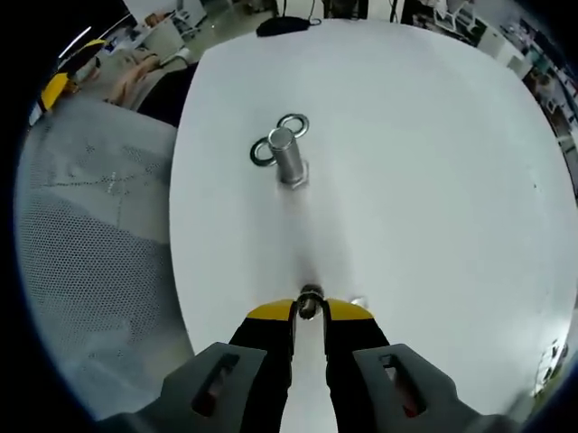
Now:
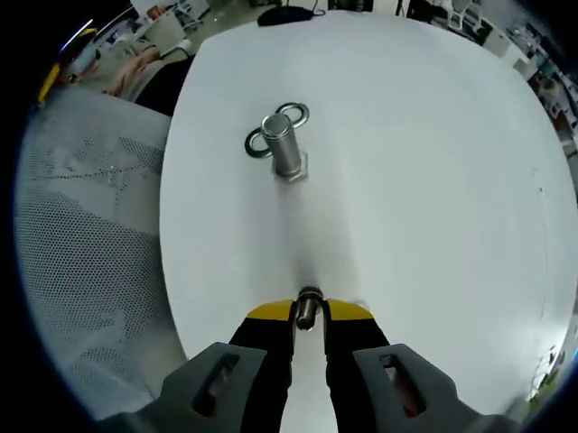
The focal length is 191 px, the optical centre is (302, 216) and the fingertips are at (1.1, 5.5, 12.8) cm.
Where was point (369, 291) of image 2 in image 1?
[369, 291]
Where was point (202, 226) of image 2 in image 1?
[211, 230]
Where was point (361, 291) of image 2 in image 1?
[361, 291]
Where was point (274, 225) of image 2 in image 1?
[278, 227]
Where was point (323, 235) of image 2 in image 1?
[324, 236]
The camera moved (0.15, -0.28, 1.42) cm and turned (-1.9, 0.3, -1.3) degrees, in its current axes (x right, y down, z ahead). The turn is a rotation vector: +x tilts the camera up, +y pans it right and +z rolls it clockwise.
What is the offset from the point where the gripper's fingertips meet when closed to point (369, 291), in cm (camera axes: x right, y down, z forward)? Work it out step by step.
Match in image 1: (369, 291)
Lens distortion: small
Without the rotation = (369, 291) rotated by (1.9, -0.3, 1.3) degrees = (365, 285)
Disparity in y = 285 − 291 = -6 px, too small to triangulate
Depth ≈ 13.6 cm
Right of the camera ≈ 5.3 cm
Down from the camera ≈ 6.0 cm
Offset = (right, down, depth) − fingertips = (5.3, 6.0, 13.6) − (1.1, 5.5, 12.8) = (4.2, 0.5, 0.8) cm
Between the fingers? maybe
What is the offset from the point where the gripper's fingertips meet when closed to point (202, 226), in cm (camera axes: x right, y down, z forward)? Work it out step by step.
Match in image 1: (211, 230)
Lens distortion: small
Without the rotation = (211, 230) rotated by (1.9, -0.3, 1.3) degrees = (210, 222)
Disparity in x = 210 − 202 = 8 px, too small to triangulate
Depth ≈ 16.0 cm
Right of the camera ≈ -9.2 cm
Down from the camera ≈ 1.0 cm
Offset = (right, down, depth) − fingertips = (-9.2, 1.0, 16.0) − (1.1, 5.5, 12.8) = (-10.3, -4.5, 3.2) cm
Between the fingers? no
